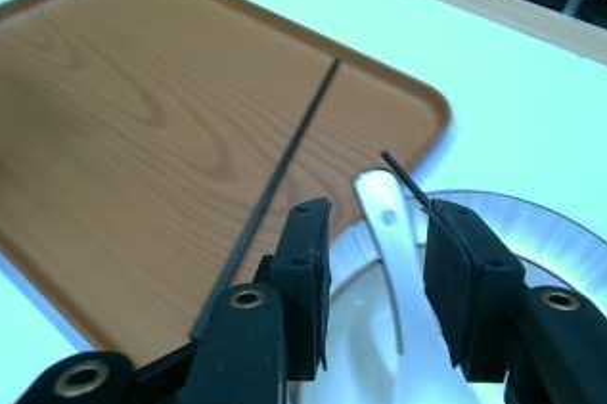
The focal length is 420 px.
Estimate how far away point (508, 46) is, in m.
0.357
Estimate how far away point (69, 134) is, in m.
0.286
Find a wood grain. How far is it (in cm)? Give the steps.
Location: (123, 98)
Edge pixels: (13, 260), (271, 18)
Size in pixels = √((271 − 13)² + (260 − 18)²) = 354 px
Real size ≈ 26.3 cm
Distance = focal length × real size ÷ size in pixels = 420 × 26.3 ÷ 354 = 31.2 cm
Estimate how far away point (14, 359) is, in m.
0.206
